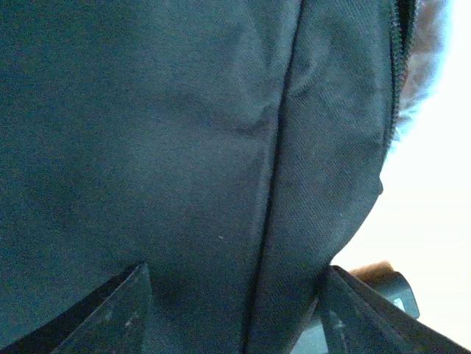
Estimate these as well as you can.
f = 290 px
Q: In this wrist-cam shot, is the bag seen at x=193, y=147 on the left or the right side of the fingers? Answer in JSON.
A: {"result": "left"}
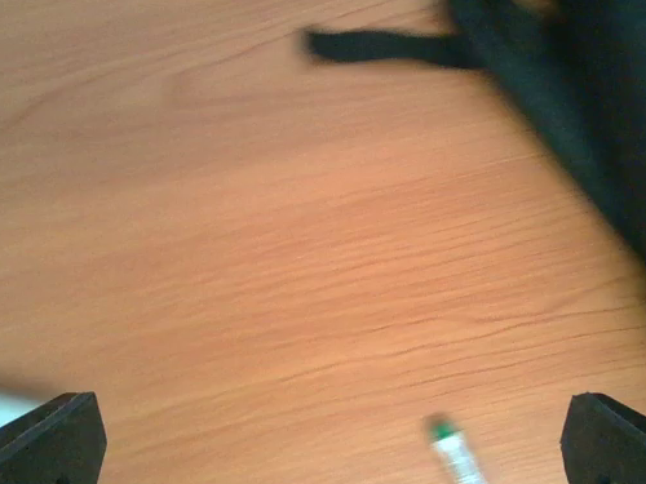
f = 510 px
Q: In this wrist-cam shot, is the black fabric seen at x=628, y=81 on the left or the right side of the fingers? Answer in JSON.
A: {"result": "right"}
